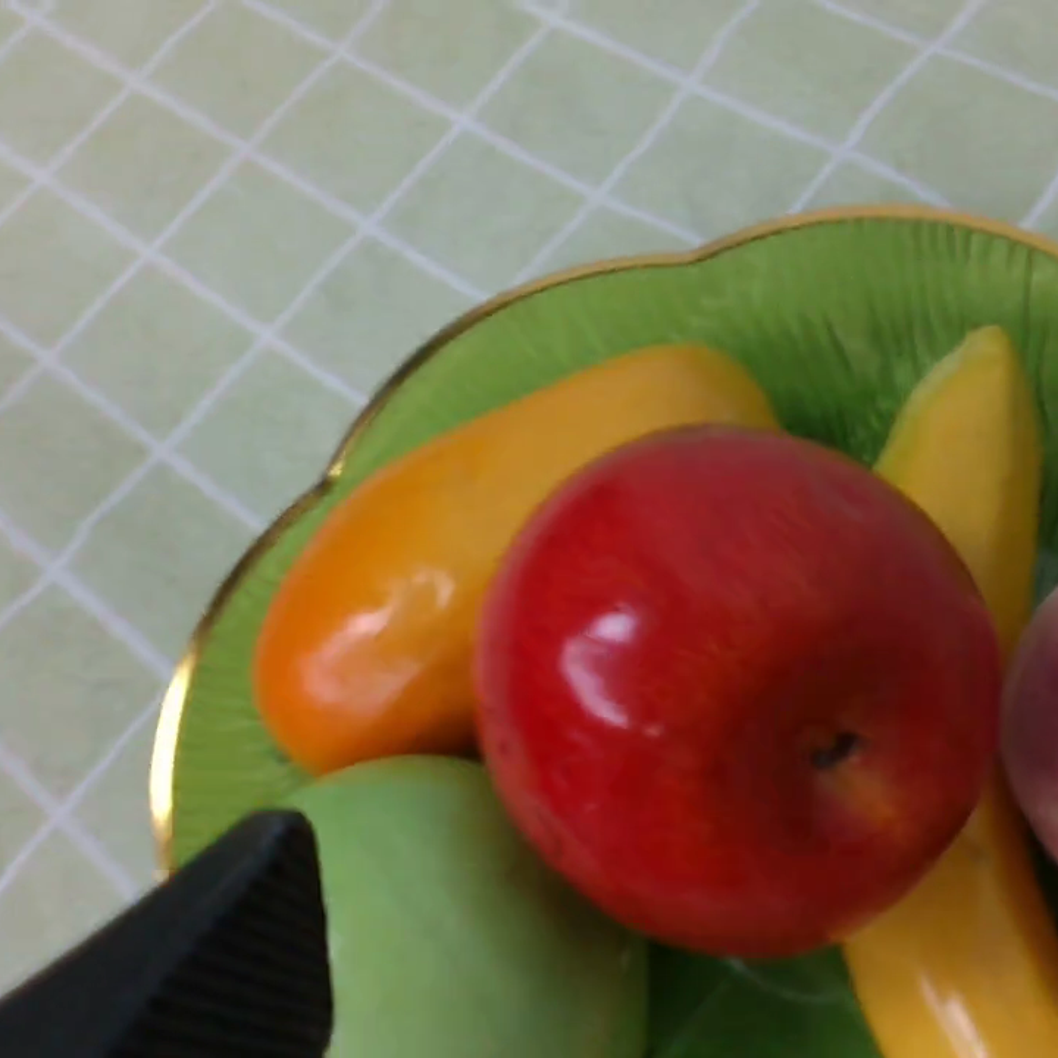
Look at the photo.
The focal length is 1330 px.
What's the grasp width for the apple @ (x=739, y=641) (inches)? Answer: 3.1 in
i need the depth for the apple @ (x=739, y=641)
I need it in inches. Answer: 7.0 in
